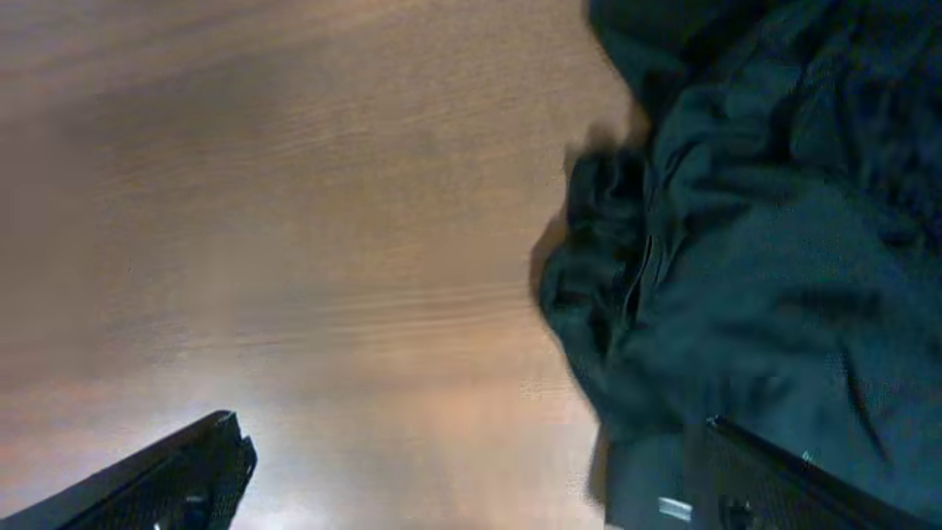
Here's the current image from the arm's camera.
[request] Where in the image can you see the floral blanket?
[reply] can't see any floral blanket
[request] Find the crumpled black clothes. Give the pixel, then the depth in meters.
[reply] (766,252), 0.34 m
